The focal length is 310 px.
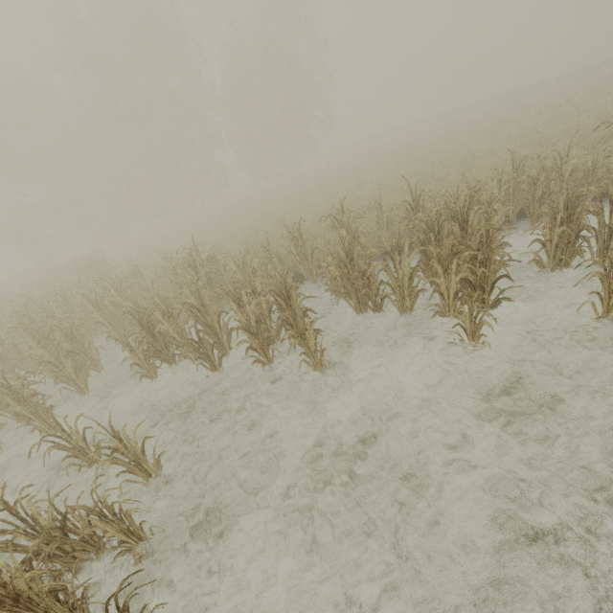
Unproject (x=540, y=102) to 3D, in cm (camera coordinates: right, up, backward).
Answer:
(1670, 1458, -2186)

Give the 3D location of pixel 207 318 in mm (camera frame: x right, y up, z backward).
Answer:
(-2014, -243, -6227)

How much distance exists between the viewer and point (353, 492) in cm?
384

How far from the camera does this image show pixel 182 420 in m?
5.78

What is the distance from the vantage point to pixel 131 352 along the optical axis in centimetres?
655

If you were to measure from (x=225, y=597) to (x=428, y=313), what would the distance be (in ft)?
17.5

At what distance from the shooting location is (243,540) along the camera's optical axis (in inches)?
148

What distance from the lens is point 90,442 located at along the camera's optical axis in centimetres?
605

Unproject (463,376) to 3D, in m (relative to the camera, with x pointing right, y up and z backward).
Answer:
(2.42, -1.09, -4.74)

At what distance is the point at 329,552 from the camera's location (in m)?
3.40

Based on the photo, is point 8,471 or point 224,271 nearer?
point 8,471

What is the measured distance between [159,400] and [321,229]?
8043mm

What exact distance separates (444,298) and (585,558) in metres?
3.48

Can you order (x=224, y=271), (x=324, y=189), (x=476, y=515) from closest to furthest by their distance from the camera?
1. (x=476, y=515)
2. (x=224, y=271)
3. (x=324, y=189)

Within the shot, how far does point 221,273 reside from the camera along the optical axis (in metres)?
10.1

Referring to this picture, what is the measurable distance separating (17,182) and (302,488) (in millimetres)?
34721

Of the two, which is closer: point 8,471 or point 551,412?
point 551,412

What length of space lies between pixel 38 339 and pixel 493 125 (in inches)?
959

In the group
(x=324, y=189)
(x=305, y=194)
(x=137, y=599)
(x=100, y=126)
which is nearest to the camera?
(x=137, y=599)

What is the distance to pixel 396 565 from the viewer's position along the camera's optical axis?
314cm

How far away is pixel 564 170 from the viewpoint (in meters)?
7.11

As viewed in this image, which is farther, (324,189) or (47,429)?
(324,189)
